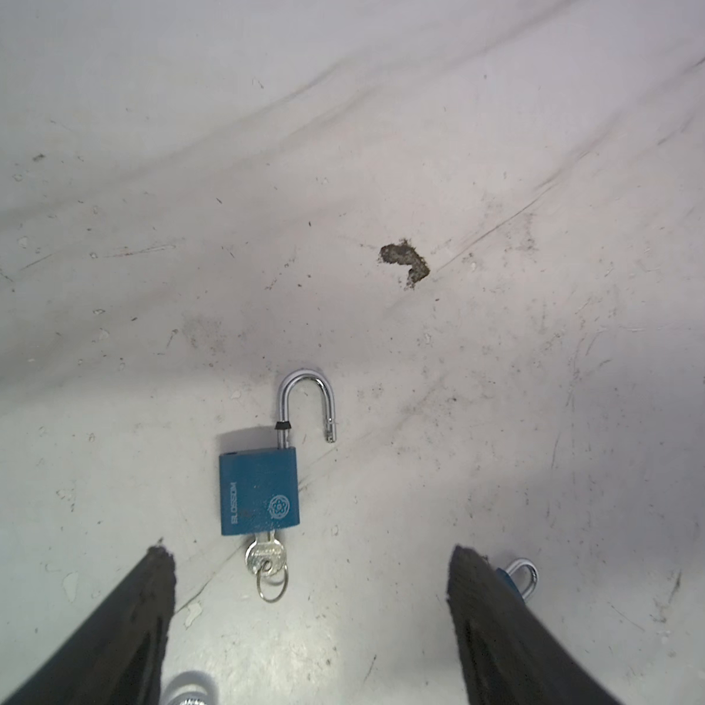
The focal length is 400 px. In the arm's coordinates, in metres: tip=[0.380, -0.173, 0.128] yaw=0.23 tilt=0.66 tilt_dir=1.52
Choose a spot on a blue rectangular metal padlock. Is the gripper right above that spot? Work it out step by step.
Blue rectangular metal padlock: pixel (258, 473)
Going straight down, the gripper lands at: (268, 498)
Gap right in the picture ≈ -0.006 m
Gap up in the picture ≈ 0.012 m
Picture right, in the arm's axes = (cos(yaw), sin(yaw)) = (cos(0.23), sin(0.23)) = (0.974, 0.228)
Picture up, in the arm's axes = (-sin(yaw), cos(yaw)) = (-0.228, 0.974)
Move = gap right × picture right + gap up × picture up = -0.006 × (0.974, 0.228) + 0.012 × (-0.228, 0.974) = (-0.009, 0.010) m
Goal = tip + move = (0.380, -0.173) + (-0.009, 0.010) = (0.371, -0.163) m
Length of the move = √((-0.009)² + 0.010²) = 0.013 m
Lined up (within 0.02 m)? 0.013 < 0.02, so yes
